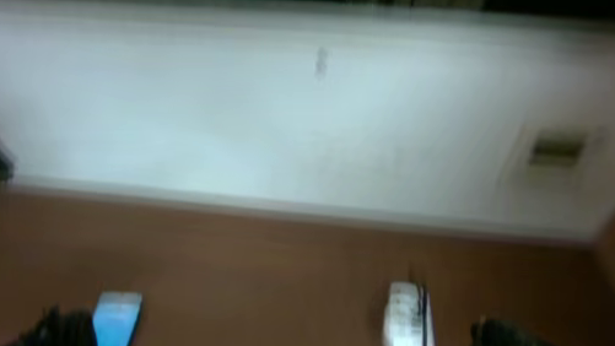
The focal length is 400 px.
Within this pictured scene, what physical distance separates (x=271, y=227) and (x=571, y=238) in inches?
24.37

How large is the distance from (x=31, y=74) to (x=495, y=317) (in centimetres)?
92.1

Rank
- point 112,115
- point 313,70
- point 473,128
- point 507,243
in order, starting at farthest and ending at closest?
point 507,243
point 112,115
point 473,128
point 313,70

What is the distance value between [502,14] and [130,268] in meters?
0.734

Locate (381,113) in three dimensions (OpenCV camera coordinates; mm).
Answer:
(124, -101, 687)

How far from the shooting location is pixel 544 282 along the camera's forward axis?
0.750 m

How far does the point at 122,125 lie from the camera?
75.0 centimetres

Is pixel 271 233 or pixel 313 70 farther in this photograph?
pixel 271 233

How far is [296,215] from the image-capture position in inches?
33.12

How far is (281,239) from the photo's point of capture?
2.584ft

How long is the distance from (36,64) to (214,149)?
1.115 ft

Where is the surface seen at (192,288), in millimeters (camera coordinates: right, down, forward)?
(-203, 204, 686)

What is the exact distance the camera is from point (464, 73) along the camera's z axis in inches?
24.83

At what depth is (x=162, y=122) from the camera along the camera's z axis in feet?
2.415

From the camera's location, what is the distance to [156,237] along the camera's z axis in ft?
2.531

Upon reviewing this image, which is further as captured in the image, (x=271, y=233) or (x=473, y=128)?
(x=271, y=233)

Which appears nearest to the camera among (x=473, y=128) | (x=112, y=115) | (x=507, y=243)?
(x=473, y=128)

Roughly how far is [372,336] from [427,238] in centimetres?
25.8

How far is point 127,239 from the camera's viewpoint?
761 mm

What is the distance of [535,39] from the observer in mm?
590

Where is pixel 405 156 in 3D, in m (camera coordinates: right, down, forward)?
(0.179, -0.030, 0.742)

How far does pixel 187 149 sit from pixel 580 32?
66.5 centimetres

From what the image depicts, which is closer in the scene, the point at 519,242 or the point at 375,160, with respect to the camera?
the point at 375,160
